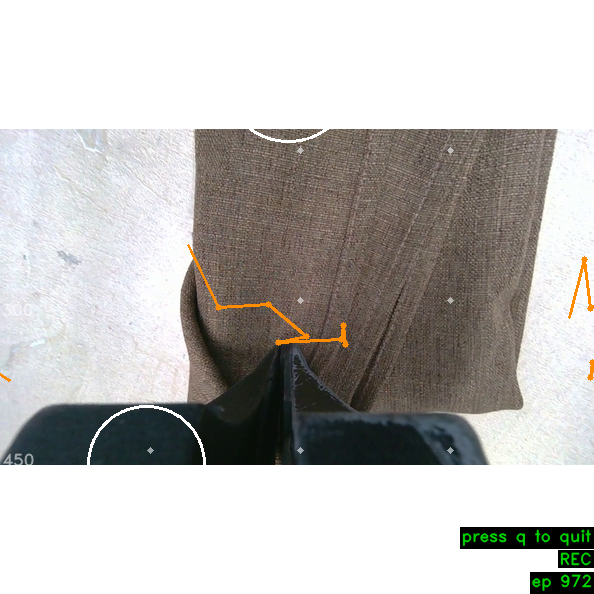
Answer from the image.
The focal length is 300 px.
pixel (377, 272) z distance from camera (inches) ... 5.4
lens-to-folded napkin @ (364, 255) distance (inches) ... 5.3
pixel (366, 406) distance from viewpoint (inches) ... 6.2
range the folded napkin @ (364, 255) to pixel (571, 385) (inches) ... 5.2
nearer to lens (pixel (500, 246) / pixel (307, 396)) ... pixel (307, 396)
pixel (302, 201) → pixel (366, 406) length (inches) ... 4.2
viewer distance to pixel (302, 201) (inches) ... 5.1
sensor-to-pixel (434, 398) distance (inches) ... 6.0
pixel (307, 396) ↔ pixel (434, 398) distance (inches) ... 3.8
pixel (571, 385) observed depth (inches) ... 6.1
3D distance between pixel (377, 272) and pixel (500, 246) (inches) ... 2.1
